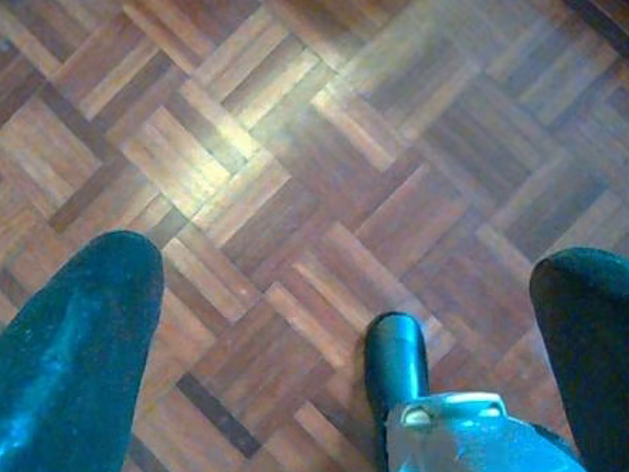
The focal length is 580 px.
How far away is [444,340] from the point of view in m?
0.66

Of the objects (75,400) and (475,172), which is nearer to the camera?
(75,400)

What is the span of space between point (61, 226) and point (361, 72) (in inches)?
15.95

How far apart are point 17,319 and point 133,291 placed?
1.7 centimetres

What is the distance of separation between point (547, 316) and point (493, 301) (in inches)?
23.10

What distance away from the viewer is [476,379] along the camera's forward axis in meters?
0.65

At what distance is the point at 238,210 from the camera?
67.5 cm

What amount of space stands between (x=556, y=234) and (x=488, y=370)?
17.5 centimetres

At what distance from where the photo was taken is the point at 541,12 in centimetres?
67.2

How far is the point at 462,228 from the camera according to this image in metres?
0.66

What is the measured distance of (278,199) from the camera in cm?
67.3

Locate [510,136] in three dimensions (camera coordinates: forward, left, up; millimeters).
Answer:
(667, -228, 116)

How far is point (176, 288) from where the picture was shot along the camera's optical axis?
673 millimetres

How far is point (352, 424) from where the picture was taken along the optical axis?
65.4cm

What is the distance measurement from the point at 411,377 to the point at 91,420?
58.8 cm

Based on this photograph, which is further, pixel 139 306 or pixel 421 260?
pixel 421 260

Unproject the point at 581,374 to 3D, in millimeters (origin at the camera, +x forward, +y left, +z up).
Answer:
(87, -41, -21)

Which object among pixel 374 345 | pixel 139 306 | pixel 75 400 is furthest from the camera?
pixel 374 345

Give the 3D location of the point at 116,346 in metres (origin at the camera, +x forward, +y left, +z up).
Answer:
(0.073, 0.026, -0.014)

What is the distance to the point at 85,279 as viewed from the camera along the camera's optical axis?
7.5 cm

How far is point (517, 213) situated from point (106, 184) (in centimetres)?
48.8

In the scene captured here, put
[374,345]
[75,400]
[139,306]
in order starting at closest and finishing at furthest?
[75,400] → [139,306] → [374,345]

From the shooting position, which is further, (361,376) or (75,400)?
(361,376)
